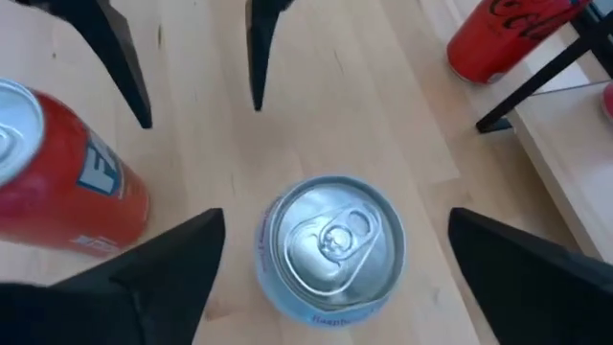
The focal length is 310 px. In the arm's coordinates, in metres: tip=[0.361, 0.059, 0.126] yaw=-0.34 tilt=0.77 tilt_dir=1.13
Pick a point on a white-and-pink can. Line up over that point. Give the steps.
White-and-pink can: pixel (329, 251)
Where the gripper would land: (326, 237)
Offset right in the image ≈ 0.002 m
Offset up in the image ≈ -0.006 m
Image right, in the arm's axes = (cos(yaw), sin(yaw)) = (cos(-0.34), sin(-0.34)) = (0.943, -0.333)
Image up, in the arm's axes = (-sin(yaw), cos(yaw)) = (0.333, 0.943)
Move = offset right * image right + offset up * image up = 0.002 * (0.943, -0.333) + (-0.006) * (0.333, 0.943) = (0.000, -0.006) m
Goal = tip + move = (0.361, 0.059) + (0.000, -0.006) = (0.361, 0.053) m
Distance to move = sqrt(0.000^2 + (-0.006)^2) = 0.006 m
Lined up before the move (within 0.02 m)? 0.006 < 0.02, so yes
